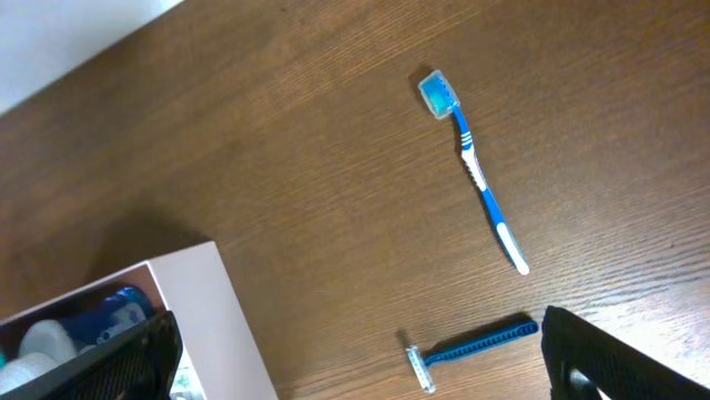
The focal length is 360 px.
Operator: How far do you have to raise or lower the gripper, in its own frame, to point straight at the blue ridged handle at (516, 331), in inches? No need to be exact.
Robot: down by 6 in
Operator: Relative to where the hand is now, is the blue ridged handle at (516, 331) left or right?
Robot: right
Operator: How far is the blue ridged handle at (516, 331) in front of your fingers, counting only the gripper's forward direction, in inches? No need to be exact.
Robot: 6 in
